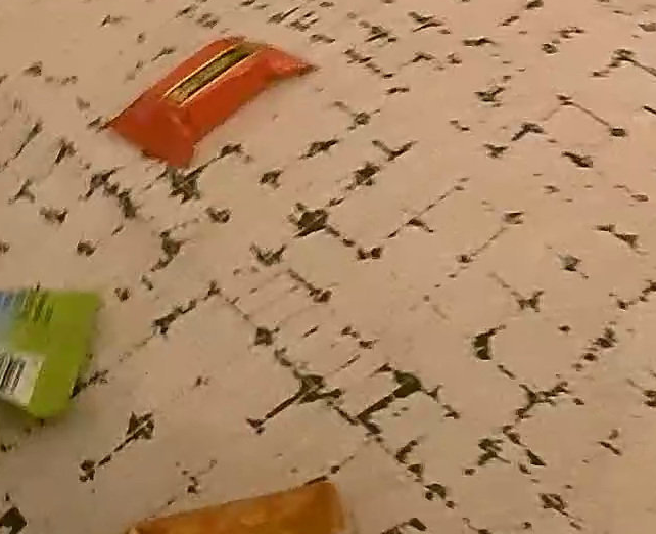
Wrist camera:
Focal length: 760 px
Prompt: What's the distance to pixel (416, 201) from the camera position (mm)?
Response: Depth: 222 mm.

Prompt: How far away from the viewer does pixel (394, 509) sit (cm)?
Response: 16 cm or so.

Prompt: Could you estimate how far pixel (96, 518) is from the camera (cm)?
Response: Maybe 17 cm.

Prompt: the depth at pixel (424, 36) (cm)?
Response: It's roughly 27 cm from the lens.

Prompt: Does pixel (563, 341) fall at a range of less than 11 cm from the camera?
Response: no

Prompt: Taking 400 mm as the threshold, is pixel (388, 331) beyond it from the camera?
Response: no

